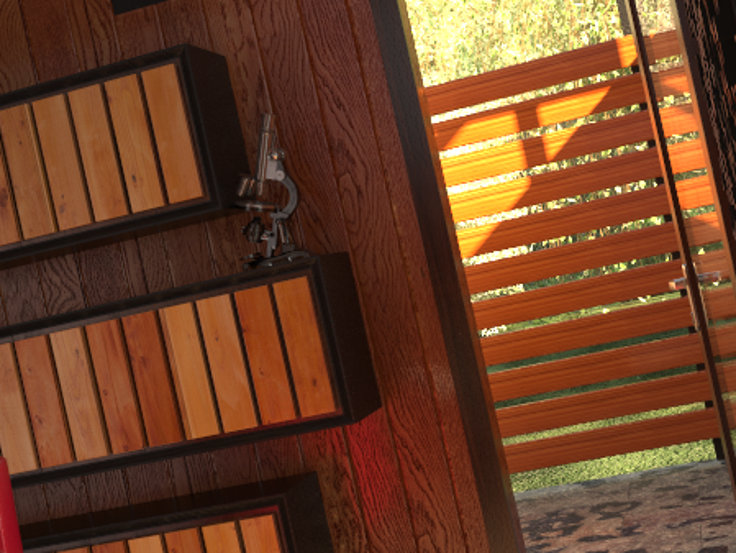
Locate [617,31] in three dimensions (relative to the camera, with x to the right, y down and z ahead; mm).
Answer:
(1923, -1893, 11476)

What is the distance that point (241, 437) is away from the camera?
3342 mm

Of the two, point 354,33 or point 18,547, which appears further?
point 354,33

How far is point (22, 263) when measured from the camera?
3.65 m

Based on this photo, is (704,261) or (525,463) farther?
(525,463)

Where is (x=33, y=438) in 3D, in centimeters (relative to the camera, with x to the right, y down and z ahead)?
(-81, 39, 345)

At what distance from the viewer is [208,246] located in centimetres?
364

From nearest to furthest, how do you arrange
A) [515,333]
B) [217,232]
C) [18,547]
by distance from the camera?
1. [18,547]
2. [217,232]
3. [515,333]

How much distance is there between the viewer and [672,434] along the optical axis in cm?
662

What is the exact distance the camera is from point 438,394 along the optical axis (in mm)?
3537

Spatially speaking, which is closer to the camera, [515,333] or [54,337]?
[54,337]

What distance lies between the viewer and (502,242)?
6740mm

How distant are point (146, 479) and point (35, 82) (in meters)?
1.06

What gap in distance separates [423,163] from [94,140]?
787mm

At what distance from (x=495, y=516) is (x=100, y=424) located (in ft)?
3.18

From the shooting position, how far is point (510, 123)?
6710 millimetres

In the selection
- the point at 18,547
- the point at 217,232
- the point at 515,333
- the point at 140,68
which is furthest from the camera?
the point at 515,333

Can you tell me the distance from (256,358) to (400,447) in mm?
485

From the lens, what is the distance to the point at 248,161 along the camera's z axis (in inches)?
142

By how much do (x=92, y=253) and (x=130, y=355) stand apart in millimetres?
450

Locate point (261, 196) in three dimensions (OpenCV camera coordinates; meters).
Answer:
(-0.25, -0.19, 3.41)

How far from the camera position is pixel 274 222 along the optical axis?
3393mm

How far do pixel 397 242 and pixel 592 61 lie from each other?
334 cm
